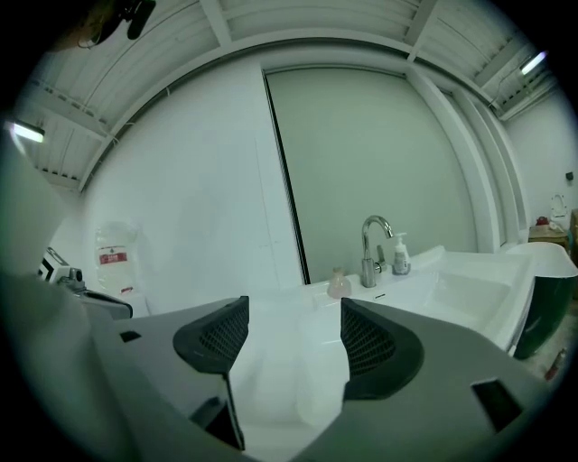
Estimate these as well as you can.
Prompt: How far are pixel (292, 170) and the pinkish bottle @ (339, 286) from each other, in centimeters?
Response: 61.8 centimeters.

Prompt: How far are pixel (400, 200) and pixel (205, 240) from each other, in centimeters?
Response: 108.5 centimeters.

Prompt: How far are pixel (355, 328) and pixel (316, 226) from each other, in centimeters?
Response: 63.1 centimeters.

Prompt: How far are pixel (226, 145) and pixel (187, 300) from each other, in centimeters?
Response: 84.1 centimeters.

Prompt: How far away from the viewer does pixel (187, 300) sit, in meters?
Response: 0.582 meters.

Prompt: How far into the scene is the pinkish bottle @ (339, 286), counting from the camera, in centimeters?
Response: 44.9 centimeters.

